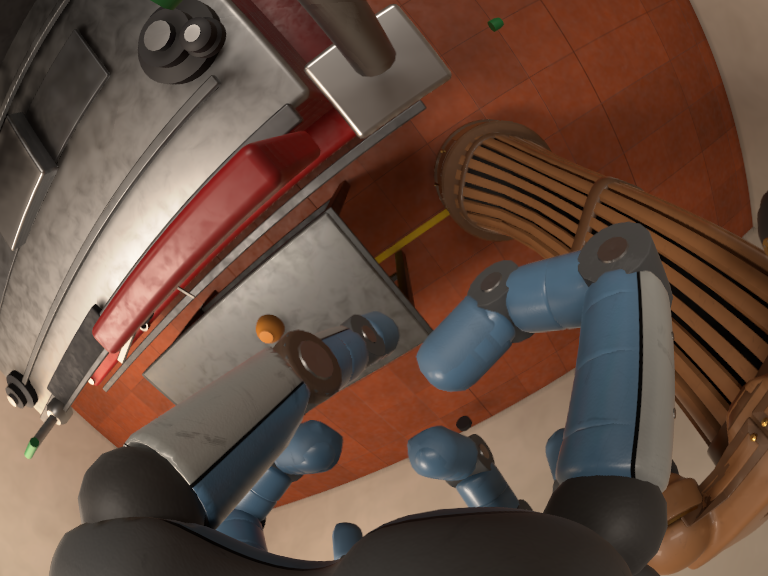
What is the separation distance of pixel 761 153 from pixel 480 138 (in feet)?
7.535

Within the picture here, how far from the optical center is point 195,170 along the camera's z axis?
0.627 meters

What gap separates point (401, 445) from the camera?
2824mm

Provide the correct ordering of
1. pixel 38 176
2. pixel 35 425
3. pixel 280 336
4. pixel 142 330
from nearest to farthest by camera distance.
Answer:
pixel 38 176
pixel 280 336
pixel 142 330
pixel 35 425

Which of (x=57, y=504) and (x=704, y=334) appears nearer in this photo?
(x=704, y=334)

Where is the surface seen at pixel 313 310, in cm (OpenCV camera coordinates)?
(-24.9, 8.0, 127.4)

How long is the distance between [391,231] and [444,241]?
30.6cm

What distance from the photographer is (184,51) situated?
460 millimetres

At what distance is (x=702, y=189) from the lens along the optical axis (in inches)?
72.36

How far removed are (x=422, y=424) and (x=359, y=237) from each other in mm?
1575

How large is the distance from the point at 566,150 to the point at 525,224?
0.867 m

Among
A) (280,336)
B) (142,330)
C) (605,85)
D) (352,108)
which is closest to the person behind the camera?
(352,108)

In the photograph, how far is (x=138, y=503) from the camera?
39 mm

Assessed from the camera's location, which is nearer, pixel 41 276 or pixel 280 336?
pixel 41 276

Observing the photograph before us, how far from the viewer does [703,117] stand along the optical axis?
5.271 feet

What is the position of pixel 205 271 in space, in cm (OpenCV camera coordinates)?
(-111.5, -10.3, 209.4)

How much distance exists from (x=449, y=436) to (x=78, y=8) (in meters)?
1.016

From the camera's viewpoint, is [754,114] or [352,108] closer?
[352,108]

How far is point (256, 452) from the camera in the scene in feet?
0.211

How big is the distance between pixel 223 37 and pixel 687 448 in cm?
258.7

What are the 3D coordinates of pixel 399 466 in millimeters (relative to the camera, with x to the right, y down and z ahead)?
(133, 1533, 2882)

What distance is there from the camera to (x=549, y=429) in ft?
7.388

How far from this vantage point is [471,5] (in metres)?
1.437
